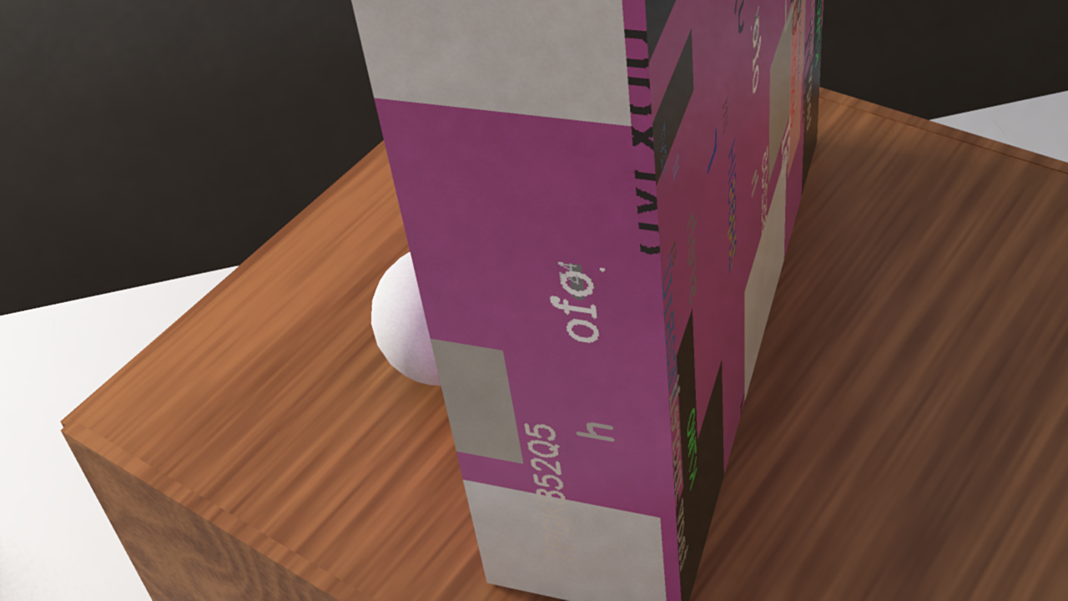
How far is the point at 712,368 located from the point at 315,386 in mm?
144

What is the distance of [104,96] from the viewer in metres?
1.058

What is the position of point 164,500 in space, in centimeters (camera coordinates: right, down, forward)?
(-11.0, 6.0, 41.4)

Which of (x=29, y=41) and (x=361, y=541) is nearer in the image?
(x=361, y=541)

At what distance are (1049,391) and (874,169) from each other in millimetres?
110

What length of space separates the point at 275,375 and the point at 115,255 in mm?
774

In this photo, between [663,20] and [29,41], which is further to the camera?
[29,41]

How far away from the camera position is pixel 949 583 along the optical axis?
14.18 inches

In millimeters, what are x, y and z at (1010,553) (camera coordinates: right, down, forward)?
(125, 66, 365)

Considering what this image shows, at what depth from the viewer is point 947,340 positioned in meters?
0.420

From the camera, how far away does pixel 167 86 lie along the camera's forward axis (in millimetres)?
1062

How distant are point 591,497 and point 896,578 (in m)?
0.091

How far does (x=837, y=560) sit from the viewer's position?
369 mm

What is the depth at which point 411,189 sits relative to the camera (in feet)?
0.906

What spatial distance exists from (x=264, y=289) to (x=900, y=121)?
23.2 cm

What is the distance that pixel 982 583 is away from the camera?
1.179 ft

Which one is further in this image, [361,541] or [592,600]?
[361,541]

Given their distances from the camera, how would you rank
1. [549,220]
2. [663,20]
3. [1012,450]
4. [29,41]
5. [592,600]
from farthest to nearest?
1. [29,41]
2. [1012,450]
3. [592,600]
4. [549,220]
5. [663,20]

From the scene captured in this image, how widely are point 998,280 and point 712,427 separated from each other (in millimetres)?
131

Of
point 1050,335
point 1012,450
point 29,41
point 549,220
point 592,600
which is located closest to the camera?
point 549,220

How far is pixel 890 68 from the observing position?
1186 millimetres

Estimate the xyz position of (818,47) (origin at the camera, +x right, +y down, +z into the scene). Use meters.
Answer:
(0.093, -0.083, 0.456)

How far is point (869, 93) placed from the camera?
3.939 feet
